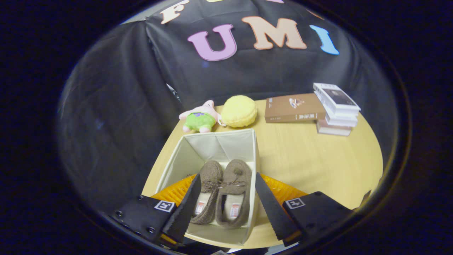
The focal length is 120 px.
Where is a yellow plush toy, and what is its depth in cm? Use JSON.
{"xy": [239, 111], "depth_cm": 46.4}
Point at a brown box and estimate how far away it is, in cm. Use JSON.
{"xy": [299, 107], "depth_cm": 43.1}
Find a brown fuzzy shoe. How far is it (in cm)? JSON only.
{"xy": [233, 197], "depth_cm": 26.9}
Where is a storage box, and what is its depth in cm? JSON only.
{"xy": [222, 146], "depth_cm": 31.4}
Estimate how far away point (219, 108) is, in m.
0.690
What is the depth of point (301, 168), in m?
0.313
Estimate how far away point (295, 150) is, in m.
0.367
